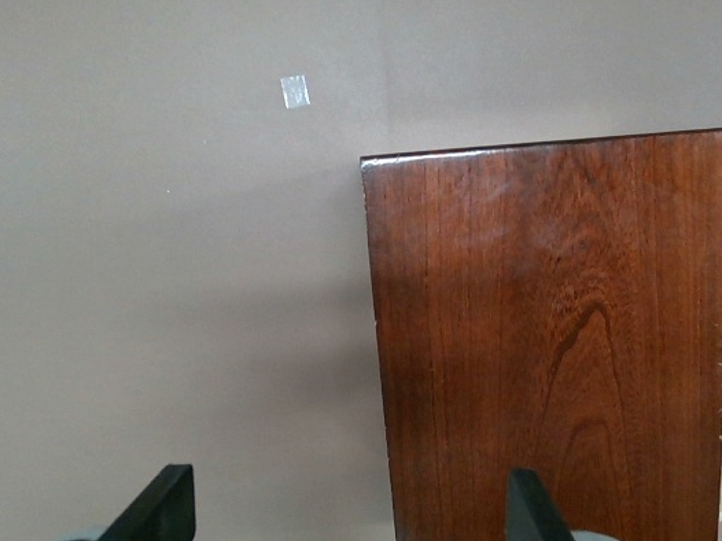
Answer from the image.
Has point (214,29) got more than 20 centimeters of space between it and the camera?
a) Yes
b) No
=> a) Yes
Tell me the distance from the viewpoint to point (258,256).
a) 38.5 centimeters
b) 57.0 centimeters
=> b) 57.0 centimeters
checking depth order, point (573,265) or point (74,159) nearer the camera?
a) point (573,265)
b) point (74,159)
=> a) point (573,265)
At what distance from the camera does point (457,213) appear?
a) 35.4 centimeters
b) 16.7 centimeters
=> a) 35.4 centimeters
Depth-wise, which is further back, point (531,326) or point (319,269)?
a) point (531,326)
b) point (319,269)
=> b) point (319,269)
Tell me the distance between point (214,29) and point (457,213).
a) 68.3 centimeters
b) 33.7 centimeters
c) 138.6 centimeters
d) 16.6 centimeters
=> b) 33.7 centimeters
